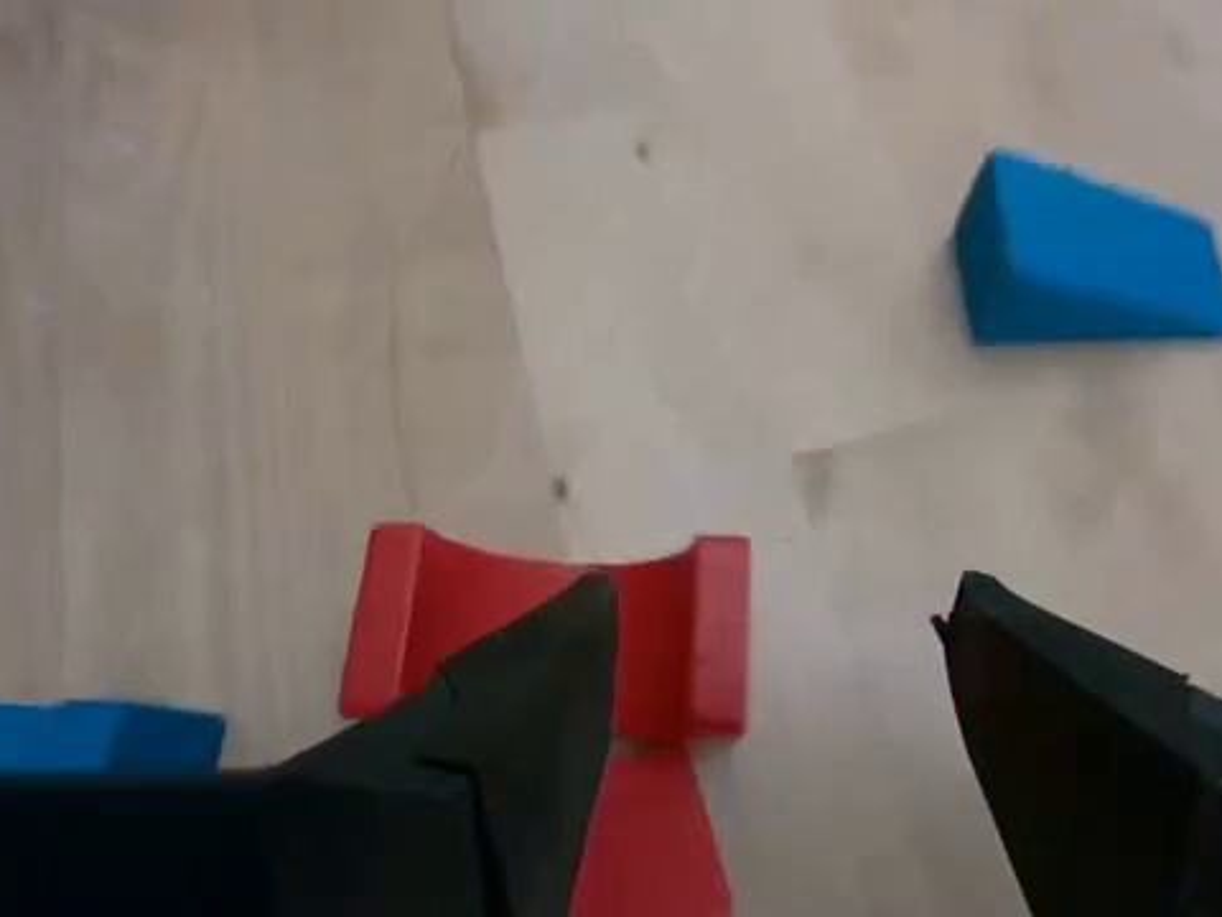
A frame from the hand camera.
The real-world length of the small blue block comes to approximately six centimetres.
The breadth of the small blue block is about three centimetres.
